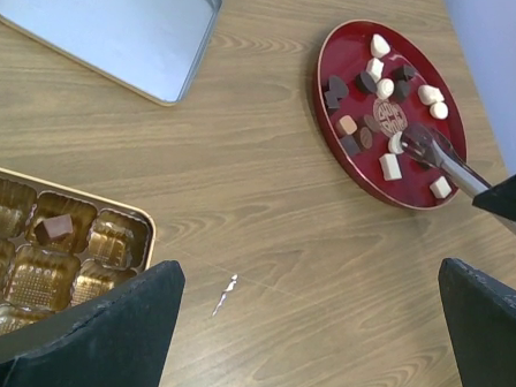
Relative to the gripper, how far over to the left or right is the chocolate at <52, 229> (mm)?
194 millimeters left
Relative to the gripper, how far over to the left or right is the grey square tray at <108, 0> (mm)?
209 millimeters left
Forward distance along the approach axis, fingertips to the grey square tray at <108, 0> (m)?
roughly 0.386 meters
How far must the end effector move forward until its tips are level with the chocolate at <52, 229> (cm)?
roughly 12.5 centimeters
